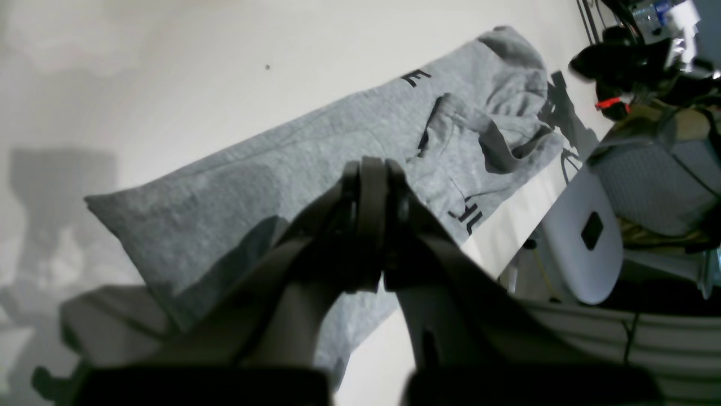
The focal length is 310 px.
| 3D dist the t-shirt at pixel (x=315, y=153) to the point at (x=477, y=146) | 8 inches |
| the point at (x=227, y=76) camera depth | 9 inches |
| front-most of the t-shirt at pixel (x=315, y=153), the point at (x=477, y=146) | The t-shirt at pixel (x=315, y=153) |
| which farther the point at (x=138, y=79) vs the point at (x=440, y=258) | The point at (x=138, y=79) |
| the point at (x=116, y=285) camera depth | 7 inches |
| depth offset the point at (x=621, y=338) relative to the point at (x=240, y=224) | 3 inches |
